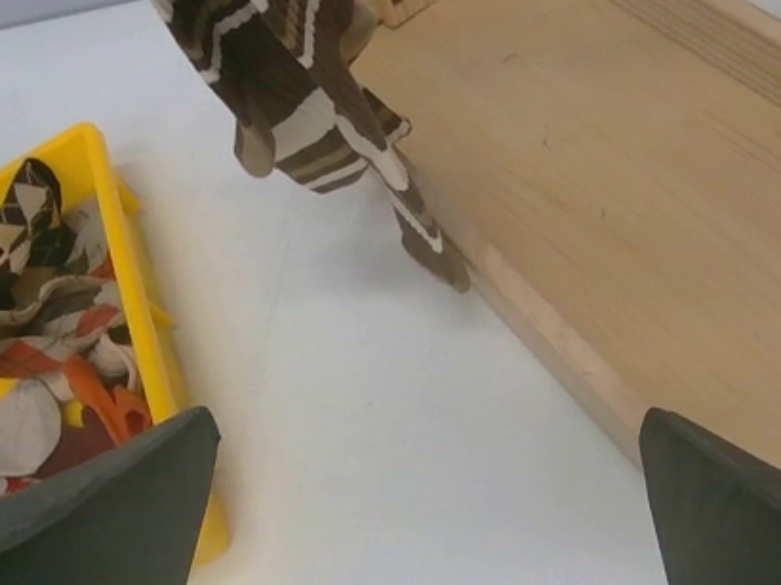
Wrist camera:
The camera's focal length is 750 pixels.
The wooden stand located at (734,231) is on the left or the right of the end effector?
right
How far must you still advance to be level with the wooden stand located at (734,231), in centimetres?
24.5 cm
